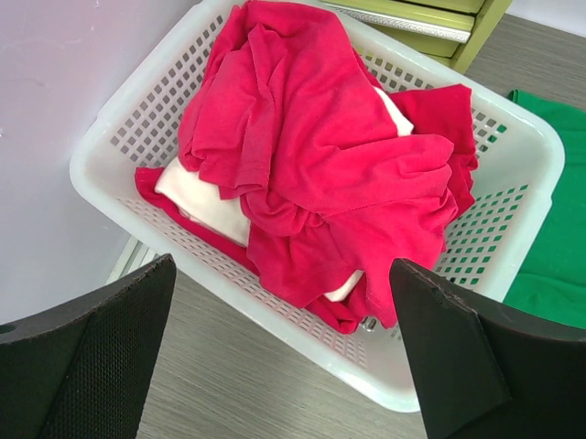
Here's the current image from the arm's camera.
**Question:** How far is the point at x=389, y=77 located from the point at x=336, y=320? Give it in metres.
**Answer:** I'd say 0.228 metres.

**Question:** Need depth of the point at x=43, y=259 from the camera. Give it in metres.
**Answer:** That's 0.310 metres.

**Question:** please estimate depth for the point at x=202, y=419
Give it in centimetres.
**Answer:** I'd estimate 33.6 centimetres.

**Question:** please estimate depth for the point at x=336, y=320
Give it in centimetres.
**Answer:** It's roughly 30.7 centimetres from the lens.

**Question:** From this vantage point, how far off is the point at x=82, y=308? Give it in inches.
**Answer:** The point at x=82, y=308 sits about 3.5 inches away.

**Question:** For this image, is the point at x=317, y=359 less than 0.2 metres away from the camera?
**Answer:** nope

